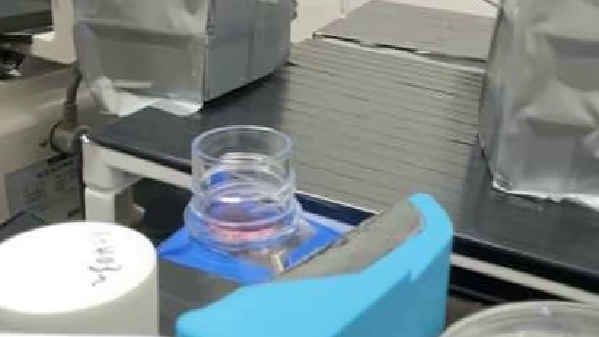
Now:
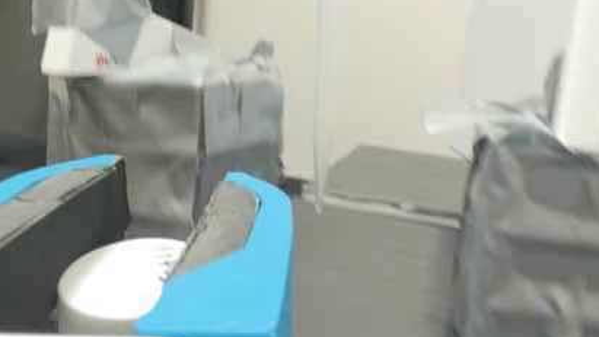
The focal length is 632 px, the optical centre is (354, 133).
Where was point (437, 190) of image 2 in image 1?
[455, 40]
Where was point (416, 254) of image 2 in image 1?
[437, 90]
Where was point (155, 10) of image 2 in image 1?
out of view
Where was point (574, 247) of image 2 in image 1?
out of view
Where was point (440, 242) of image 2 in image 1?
[462, 81]
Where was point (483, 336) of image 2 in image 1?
[515, 145]
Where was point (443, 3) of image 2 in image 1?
out of view
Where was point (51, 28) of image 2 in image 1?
out of view
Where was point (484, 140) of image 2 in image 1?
out of view
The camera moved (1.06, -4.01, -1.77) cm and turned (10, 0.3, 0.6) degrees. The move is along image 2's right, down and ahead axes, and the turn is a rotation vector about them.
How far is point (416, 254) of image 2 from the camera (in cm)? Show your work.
In image 1: (437, 90)
Lens distortion: small
Corrected for the turn = (437, 90) rotated by (-10, -0.3, -0.6) degrees = (434, 200)
Shift in y = 200 − 254 = -54 px
Pixels from centre = 200 − 133 = 67 px
Depth = (focal length × move down − pixels from centre × move ahead) / shift = (632 × (-4.01) − 67 × (-1.77)) / (-54) = (-2534.32 − (-118.59)) / (-54) = -2415.73 / (-54) = 44.7 cm
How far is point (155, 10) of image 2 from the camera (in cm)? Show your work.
In image 1: out of view, so can't triangulate
Depth by eye ≈ 130.6 cm
